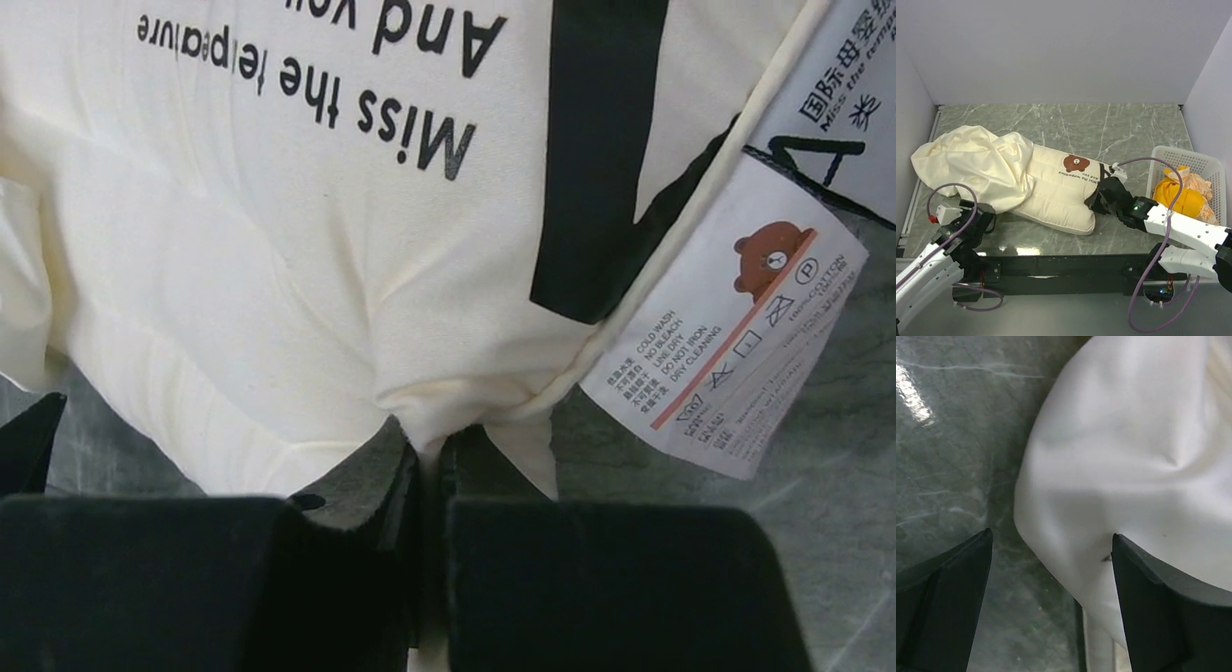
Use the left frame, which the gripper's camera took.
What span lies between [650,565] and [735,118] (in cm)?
9.4

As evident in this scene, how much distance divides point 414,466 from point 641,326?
5.3cm

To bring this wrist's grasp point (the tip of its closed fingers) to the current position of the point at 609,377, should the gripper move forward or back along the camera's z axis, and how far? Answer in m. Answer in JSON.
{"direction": "back", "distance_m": 0.034}

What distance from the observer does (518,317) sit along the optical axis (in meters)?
0.108

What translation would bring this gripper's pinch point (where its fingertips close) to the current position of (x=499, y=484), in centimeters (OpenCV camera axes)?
(1.1, 0.4, -6.7)

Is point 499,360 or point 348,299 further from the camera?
point 348,299

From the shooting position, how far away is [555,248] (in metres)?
0.104

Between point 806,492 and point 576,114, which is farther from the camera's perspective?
point 806,492

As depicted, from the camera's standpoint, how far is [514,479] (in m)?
0.085

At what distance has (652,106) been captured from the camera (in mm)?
97

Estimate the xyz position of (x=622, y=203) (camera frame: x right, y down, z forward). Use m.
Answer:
(0.030, -0.024, 0.102)

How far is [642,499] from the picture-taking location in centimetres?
20.3

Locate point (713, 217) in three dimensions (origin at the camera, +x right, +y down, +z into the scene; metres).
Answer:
(0.047, -0.022, 0.102)

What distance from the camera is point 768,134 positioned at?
100 millimetres

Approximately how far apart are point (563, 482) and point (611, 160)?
0.151 m

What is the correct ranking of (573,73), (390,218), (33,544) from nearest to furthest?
(33,544) < (573,73) < (390,218)

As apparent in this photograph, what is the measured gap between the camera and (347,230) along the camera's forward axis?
0.432ft

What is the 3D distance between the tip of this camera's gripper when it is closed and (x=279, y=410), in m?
0.065

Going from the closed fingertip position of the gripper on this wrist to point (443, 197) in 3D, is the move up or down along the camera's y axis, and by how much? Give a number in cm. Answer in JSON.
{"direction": "up", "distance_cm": 4.6}

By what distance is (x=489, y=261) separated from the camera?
0.348ft

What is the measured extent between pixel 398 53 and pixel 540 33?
0.030 metres

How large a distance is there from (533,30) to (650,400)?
0.245ft

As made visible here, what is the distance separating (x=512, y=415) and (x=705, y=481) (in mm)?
108

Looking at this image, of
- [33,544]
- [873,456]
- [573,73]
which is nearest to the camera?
[33,544]

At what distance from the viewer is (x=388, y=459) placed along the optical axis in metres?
0.094

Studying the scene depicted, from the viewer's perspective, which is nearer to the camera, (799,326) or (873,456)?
(799,326)

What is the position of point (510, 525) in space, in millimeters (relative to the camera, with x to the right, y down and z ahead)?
(3, 11, 33)
